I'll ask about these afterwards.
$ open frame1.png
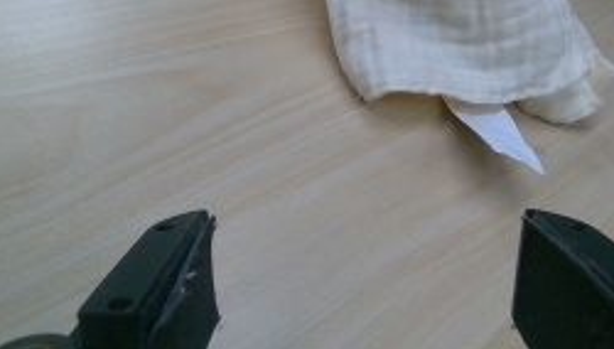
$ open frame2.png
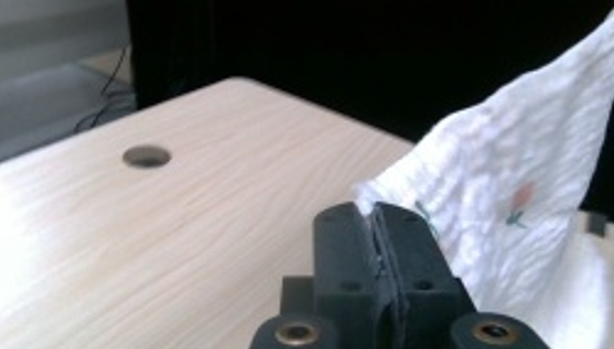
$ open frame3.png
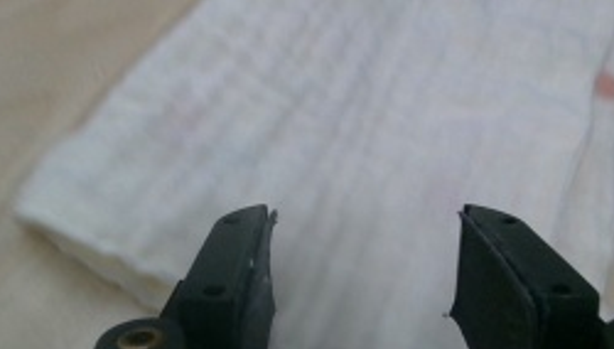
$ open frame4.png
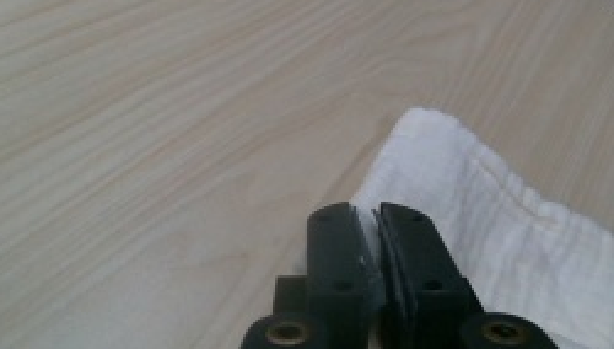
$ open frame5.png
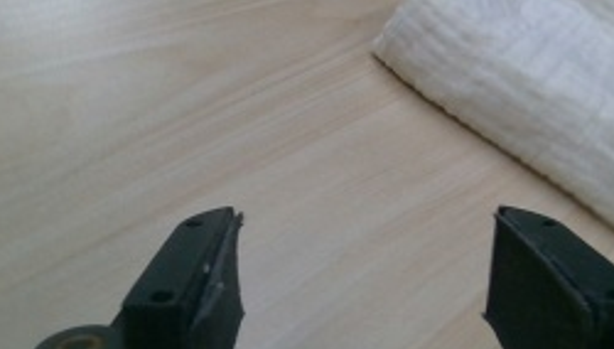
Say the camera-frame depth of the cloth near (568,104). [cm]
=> 22.5 centimeters
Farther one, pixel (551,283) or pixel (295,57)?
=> pixel (295,57)
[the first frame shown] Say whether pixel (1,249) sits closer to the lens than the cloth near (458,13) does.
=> yep
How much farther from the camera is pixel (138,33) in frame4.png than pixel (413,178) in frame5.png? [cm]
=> 3.2 centimeters
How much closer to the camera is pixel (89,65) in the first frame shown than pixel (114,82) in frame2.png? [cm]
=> 193.7 centimeters
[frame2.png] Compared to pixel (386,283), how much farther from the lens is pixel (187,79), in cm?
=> 138.1 centimeters
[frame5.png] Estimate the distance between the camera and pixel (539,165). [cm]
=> 22.7 centimeters
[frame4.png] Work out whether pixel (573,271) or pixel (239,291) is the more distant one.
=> pixel (573,271)
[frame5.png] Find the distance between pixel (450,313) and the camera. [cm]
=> 17.8 centimeters
